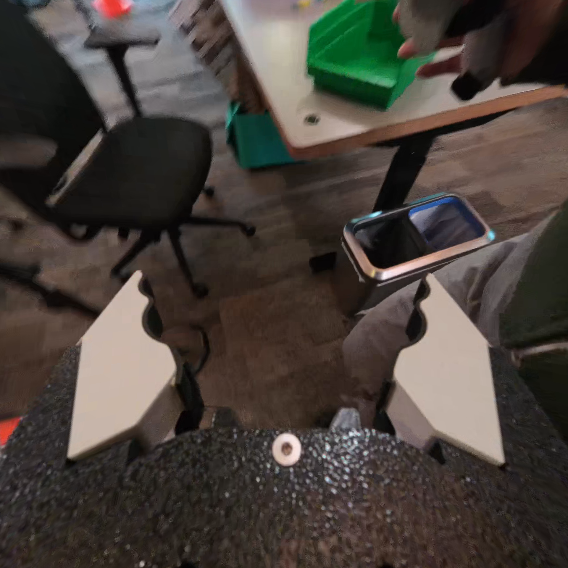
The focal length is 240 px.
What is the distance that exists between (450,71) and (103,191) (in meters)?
0.934

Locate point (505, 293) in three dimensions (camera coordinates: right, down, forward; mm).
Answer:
(252, 11, 271)

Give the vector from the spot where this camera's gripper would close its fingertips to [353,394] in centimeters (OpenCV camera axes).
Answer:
(25.9, 42.4, 73.2)

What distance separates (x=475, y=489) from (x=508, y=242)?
402 millimetres

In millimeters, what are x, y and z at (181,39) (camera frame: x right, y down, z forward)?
(-1007, -2396, 2335)

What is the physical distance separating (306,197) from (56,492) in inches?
54.92

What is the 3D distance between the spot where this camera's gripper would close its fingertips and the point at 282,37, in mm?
871

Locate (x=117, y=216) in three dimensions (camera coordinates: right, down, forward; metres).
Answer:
(-0.507, -0.205, 0.724)

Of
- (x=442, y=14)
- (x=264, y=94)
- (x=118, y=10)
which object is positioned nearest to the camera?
(x=442, y=14)

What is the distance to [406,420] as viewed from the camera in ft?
0.212

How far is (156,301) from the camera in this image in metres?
1.100

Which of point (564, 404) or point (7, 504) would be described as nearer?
point (7, 504)

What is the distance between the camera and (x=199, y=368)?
0.943m

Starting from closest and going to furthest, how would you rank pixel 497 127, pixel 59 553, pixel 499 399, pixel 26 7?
pixel 59 553 < pixel 499 399 < pixel 497 127 < pixel 26 7

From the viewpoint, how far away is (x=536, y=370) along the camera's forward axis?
0.211 m

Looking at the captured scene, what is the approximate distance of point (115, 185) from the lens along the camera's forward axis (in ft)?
2.593

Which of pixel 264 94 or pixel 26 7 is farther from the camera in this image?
pixel 26 7

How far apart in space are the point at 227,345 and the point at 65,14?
451.3 centimetres

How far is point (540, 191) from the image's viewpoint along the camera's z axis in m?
1.250

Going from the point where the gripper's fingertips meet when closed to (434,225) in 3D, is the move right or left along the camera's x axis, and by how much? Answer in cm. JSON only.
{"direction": "right", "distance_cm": 55.3}

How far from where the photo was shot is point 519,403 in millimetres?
62

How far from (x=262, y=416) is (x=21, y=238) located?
1621 millimetres

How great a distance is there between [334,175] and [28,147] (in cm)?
126.5

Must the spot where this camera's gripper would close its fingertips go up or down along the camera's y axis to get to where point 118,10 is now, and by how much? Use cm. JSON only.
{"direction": "up", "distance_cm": 300.0}

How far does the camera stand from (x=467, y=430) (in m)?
0.057

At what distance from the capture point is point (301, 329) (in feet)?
3.300
